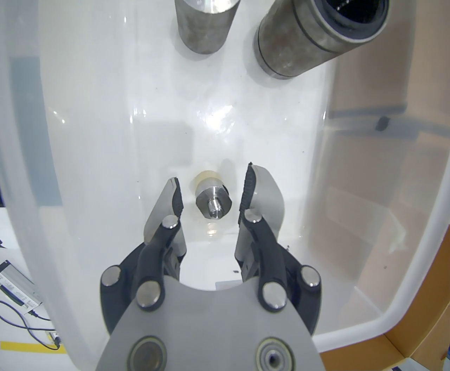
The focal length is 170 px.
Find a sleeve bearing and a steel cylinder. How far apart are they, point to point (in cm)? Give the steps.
Sleeve bearing: pixel (316, 35), depth ≈ 7.4 cm
Steel cylinder: pixel (204, 25), depth ≈ 8.8 cm
Difference across the image ≈ 5.7 cm
Depth difference = 8.8 - 7.4 = 1.4 cm
Distance = √(difference across the image² + depth difference²) = √(5.7² + 1.4²) = 5.9 cm
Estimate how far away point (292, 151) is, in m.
0.159
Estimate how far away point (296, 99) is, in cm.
14.6
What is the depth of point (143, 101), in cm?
13.3
